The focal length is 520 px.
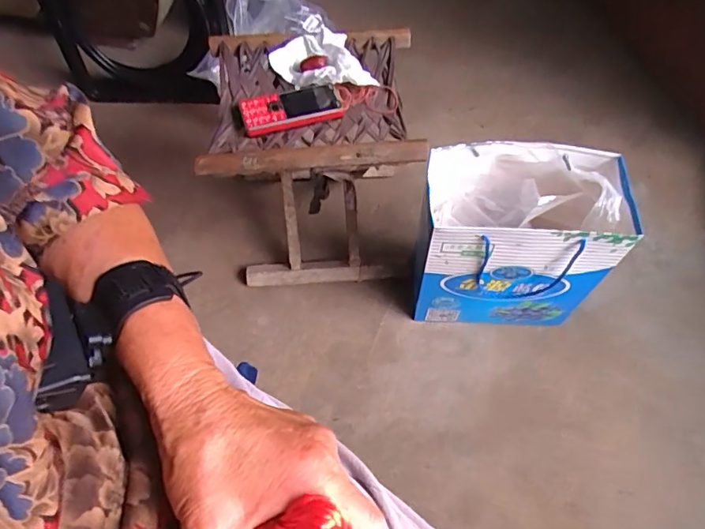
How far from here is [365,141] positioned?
24.51 inches

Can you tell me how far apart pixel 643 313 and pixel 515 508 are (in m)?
0.385

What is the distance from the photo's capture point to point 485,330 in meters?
0.839

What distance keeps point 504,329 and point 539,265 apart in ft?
0.682

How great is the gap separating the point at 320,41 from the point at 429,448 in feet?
1.944

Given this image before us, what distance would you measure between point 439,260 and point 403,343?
214 mm

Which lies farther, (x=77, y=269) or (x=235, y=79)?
(x=235, y=79)

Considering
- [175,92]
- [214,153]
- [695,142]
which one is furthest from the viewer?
[175,92]

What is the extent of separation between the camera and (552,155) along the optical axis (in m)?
0.662

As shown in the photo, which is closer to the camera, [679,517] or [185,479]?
[185,479]

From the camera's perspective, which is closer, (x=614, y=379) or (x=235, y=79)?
(x=235, y=79)

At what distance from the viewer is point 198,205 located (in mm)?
1039

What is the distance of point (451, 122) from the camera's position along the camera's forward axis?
1.121 metres

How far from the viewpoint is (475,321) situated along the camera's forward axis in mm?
838

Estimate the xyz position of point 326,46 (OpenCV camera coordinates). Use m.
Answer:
(-0.035, -0.293, 0.692)

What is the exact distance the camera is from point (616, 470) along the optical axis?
0.718 m

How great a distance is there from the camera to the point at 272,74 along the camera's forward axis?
0.702 m

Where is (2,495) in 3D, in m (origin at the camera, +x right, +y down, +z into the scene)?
(-0.142, 0.094, 0.210)

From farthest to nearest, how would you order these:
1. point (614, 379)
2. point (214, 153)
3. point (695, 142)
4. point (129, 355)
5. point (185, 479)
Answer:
point (695, 142)
point (614, 379)
point (214, 153)
point (129, 355)
point (185, 479)

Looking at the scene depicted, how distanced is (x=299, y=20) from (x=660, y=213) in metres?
0.760

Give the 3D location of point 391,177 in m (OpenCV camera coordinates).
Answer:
(0.074, -0.167, 0.986)

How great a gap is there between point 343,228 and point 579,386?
47.5cm

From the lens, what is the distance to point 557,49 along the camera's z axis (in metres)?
1.312
